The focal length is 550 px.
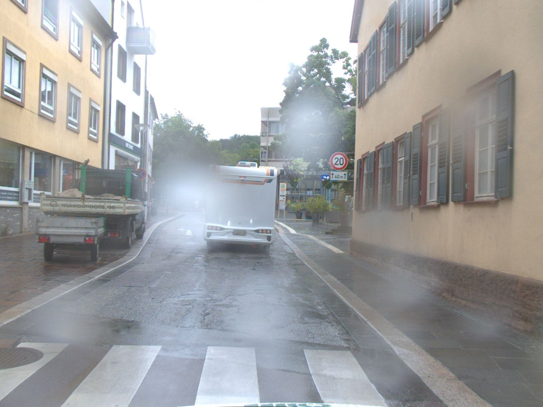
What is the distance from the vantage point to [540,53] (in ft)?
21.3

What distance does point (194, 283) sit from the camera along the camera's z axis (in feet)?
33.8

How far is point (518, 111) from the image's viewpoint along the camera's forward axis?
22.5 feet

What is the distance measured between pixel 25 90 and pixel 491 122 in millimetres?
17076

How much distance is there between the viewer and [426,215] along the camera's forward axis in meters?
10.4

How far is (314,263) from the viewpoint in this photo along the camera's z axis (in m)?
14.5

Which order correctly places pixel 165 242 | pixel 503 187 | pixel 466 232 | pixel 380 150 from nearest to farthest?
pixel 503 187
pixel 466 232
pixel 380 150
pixel 165 242

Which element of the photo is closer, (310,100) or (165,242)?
(165,242)

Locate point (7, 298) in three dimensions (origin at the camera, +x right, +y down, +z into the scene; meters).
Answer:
(-3.38, 1.16, 6.95)

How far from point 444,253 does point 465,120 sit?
7.19ft

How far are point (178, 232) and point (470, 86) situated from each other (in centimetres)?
1906

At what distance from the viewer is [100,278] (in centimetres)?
1037

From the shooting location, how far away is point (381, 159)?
1470cm

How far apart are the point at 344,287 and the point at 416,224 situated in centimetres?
201

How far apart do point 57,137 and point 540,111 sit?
2069 centimetres

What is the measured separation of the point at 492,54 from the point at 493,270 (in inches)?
113

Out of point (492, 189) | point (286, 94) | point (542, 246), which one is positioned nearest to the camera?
point (542, 246)

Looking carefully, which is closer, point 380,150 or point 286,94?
point 380,150

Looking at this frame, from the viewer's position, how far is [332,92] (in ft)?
81.3

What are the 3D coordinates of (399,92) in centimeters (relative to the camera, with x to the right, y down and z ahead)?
(294, -244, 1263)

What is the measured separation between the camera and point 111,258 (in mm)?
12896

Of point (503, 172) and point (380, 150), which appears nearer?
point (503, 172)

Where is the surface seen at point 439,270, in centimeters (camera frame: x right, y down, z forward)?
(287, 108, 941)
